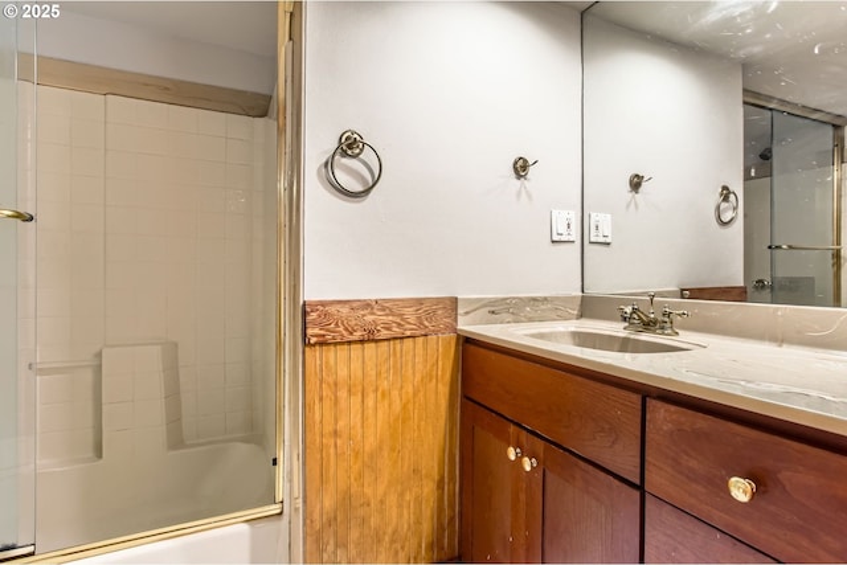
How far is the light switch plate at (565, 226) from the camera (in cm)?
150.6
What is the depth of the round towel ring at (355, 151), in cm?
116.1
